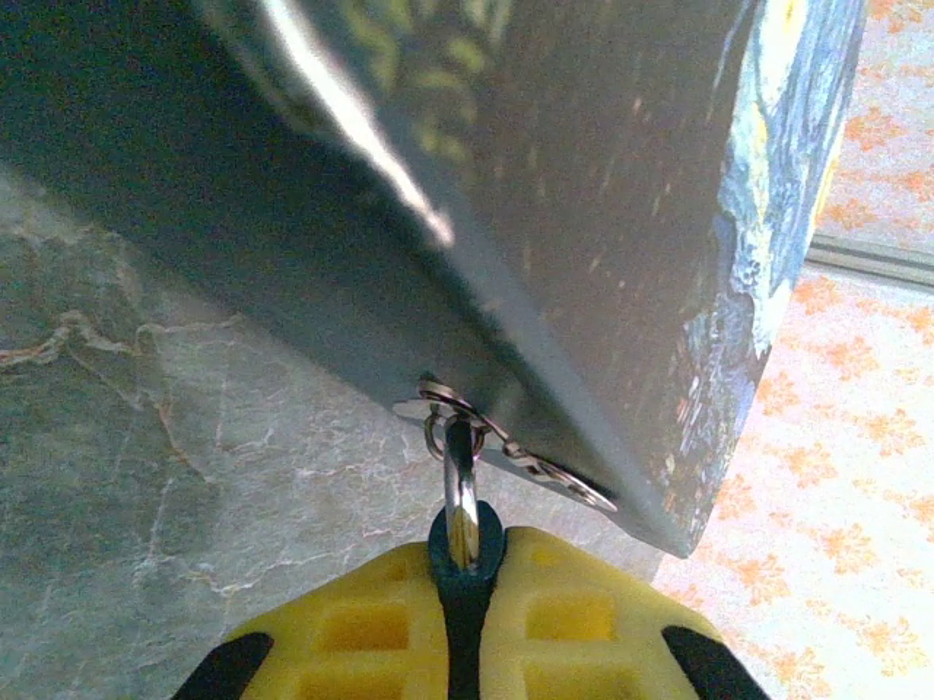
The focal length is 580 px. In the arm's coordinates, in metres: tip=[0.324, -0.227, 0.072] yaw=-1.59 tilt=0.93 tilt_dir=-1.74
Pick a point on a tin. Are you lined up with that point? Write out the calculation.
Tin: at (613, 219)
Where the gripper would land if it went straight down: (248, 425)
Offset right in the picture: about 0.009 m
Offset up in the picture: about 0.058 m
Picture right, in the arm's axes = (cos(yaw), sin(yaw)) = (cos(-1.59), sin(-1.59)) = (-0.019, -1.000)
Picture up, in the arm's axes = (-sin(yaw), cos(yaw)) = (1.000, -0.019)
Move = offset right * picture right + offset up * picture up = 0.009 * (-0.019, -1.000) + 0.058 * (1.000, -0.019) = (0.058, -0.010) m
Target = tip + move = (0.324, -0.227) + (0.058, -0.010) = (0.382, -0.237) m
Length of the move = sqrt(0.058^2 + (-0.010)^2) = 0.059 m
Lined up (within 0.02 m)? 0.059 >= 0.02, so no
